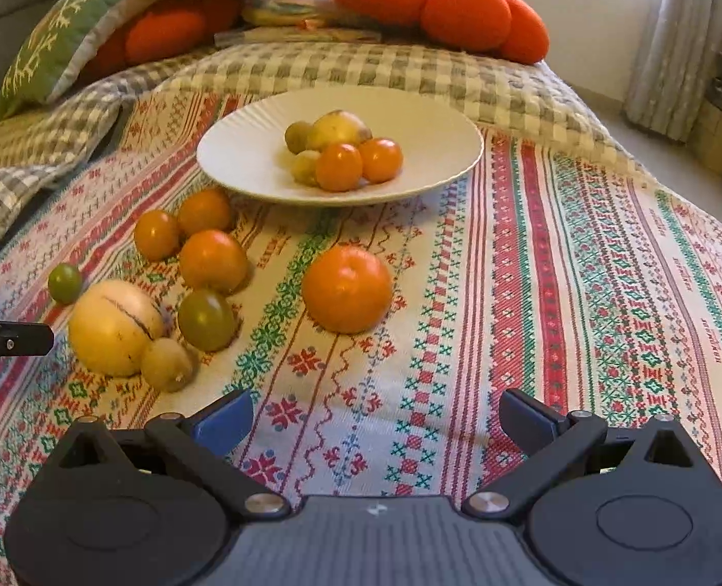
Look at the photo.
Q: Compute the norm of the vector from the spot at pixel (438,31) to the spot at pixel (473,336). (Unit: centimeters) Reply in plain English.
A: Straight line: 40.7 centimeters.
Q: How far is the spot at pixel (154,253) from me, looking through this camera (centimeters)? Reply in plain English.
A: That's 22.5 centimeters.
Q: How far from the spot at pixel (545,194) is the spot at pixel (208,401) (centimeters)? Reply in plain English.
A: Approximately 30.1 centimeters.
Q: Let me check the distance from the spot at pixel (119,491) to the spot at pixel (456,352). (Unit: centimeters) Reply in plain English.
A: It comes to 16.4 centimeters.
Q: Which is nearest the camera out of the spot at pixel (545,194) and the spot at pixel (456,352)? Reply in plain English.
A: I'd say the spot at pixel (456,352).
